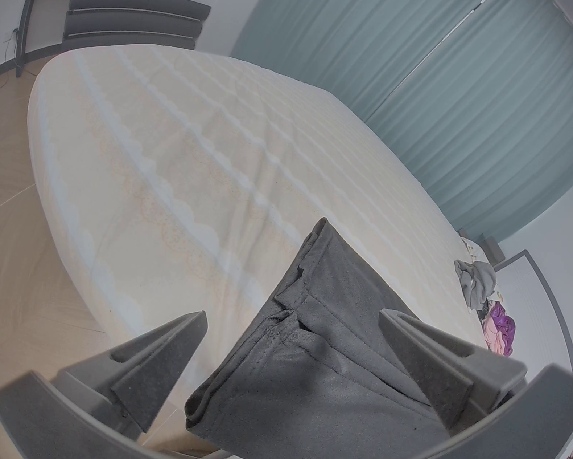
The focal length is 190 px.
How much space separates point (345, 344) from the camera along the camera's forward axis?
0.15 metres

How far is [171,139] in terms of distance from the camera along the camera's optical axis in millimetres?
170

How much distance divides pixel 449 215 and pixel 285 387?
193.7 centimetres

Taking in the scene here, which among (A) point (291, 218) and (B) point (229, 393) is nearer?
(B) point (229, 393)

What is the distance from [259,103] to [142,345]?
0.41 m

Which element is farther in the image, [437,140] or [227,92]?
[437,140]

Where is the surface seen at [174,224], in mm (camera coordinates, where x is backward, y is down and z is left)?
(-134, -3, 86)

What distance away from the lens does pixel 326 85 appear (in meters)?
1.35

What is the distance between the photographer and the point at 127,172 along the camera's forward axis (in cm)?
12.8

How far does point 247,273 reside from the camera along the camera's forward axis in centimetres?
14.7

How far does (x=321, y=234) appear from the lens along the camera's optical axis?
0.21 meters

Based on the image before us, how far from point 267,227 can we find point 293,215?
0.04m

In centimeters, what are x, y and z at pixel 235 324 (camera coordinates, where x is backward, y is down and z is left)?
(-12.3, 6.7, 3.6)

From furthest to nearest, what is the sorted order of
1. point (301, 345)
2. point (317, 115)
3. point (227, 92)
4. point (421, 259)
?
point (317, 115) > point (421, 259) > point (227, 92) > point (301, 345)

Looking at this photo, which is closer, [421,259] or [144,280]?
[144,280]

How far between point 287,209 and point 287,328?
12.5 centimetres

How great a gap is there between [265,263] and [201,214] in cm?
6.8

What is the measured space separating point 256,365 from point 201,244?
3.72 inches

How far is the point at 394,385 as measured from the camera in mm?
148

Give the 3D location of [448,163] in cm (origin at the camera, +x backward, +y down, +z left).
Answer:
(-116.0, -52.6, -130.9)

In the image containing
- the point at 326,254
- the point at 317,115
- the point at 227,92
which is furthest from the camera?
the point at 317,115

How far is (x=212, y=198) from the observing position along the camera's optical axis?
0.539ft

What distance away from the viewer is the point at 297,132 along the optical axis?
0.35m
